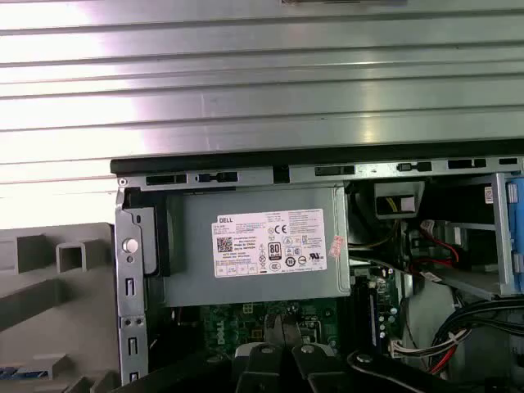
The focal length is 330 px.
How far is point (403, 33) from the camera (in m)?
0.39
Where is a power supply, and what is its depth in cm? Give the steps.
Pixel: (258, 246)
Edge pixels: (171, 249), (334, 240)
Apparent span = √((334 - 171)² + (249 - 240)²) = 163 px
Actual span ≈ 11.2 cm
Depth = focal length · actual span / apparent span = 330 · 11.2 / 163 = 22.7 cm
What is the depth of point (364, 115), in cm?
38.9
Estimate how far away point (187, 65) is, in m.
0.38
